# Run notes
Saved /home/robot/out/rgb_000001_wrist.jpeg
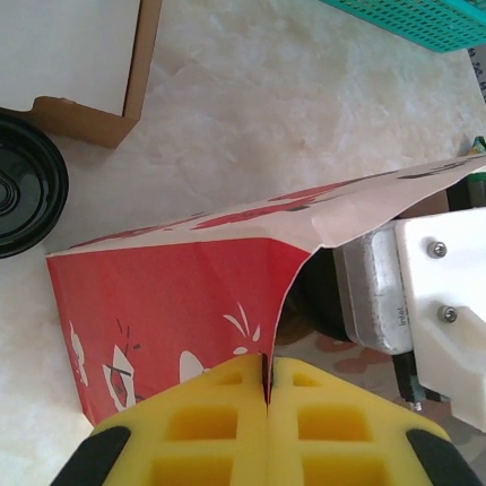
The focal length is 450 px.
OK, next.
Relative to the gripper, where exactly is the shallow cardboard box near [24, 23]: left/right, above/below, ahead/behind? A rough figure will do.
7 inches to the left, 2 inches up and 11 inches forward
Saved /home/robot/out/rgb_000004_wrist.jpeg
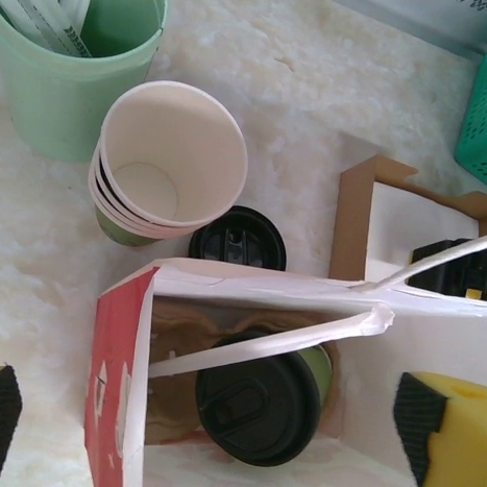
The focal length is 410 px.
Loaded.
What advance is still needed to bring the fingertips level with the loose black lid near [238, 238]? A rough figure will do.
approx. 11 inches
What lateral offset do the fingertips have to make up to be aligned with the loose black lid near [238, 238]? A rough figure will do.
1 inch to the right
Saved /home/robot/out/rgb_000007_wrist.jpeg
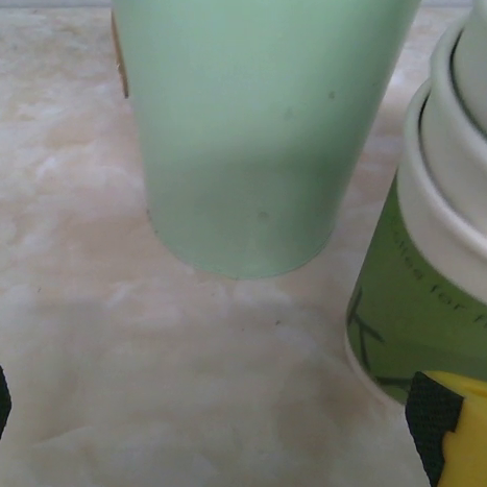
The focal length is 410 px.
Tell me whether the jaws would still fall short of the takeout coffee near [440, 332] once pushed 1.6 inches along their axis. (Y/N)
N
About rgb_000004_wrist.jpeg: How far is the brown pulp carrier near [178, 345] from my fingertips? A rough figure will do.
approx. 10 inches
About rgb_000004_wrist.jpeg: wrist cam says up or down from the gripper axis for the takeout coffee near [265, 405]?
down
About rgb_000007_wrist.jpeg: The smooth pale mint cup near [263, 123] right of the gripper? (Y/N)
Y
